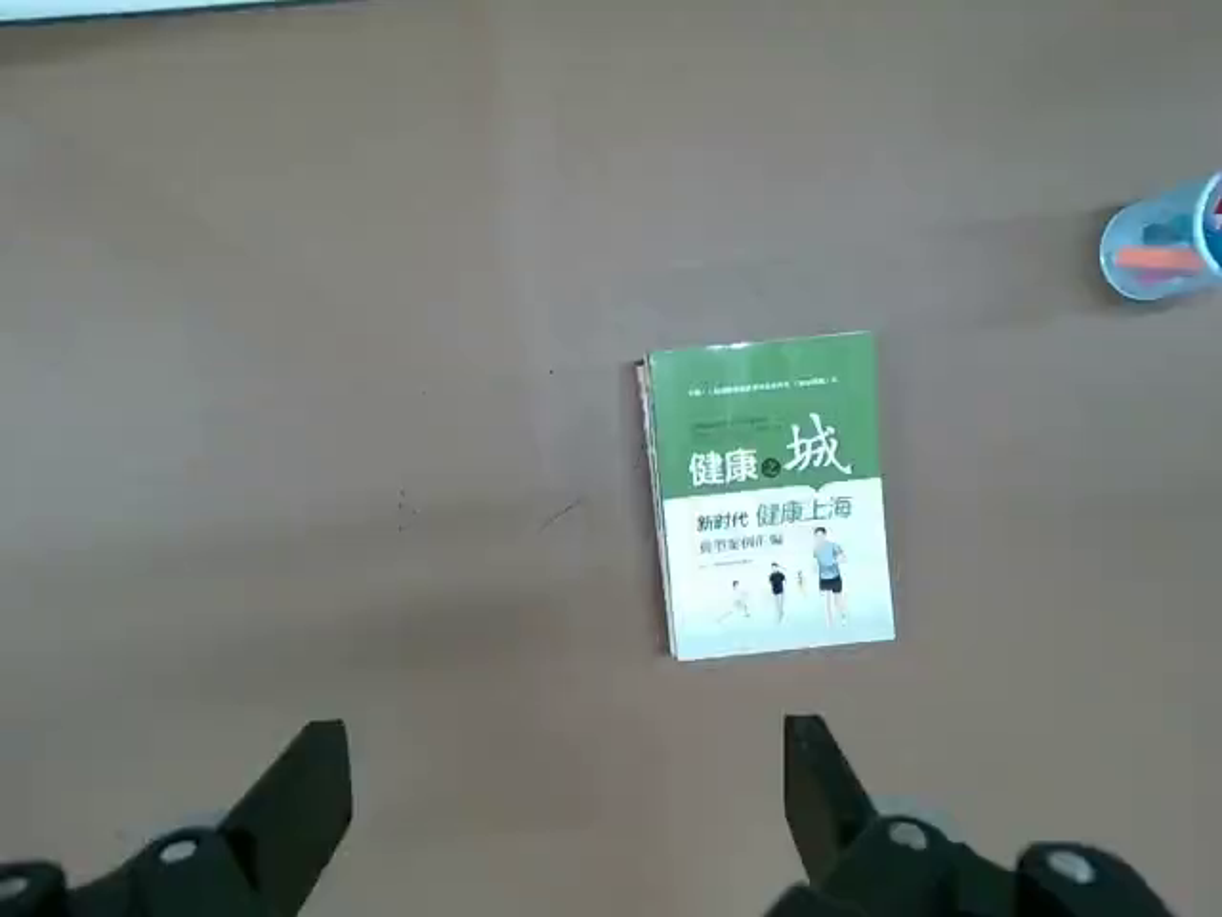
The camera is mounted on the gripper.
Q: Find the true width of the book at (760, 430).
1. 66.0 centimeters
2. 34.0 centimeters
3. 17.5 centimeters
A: 3. 17.5 centimeters
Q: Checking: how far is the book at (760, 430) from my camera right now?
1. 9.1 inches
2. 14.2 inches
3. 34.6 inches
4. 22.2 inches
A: 4. 22.2 inches
